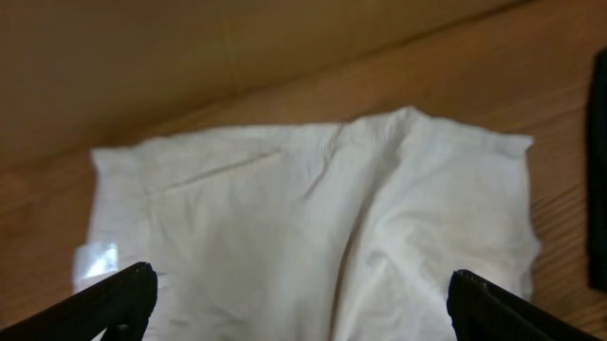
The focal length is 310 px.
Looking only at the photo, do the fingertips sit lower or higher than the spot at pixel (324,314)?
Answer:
Higher.
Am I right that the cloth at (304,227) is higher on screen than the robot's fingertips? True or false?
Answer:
True.
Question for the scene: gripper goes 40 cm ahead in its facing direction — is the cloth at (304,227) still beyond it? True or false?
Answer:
False.
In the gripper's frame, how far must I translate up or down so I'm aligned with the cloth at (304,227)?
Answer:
Down 13.8 cm.
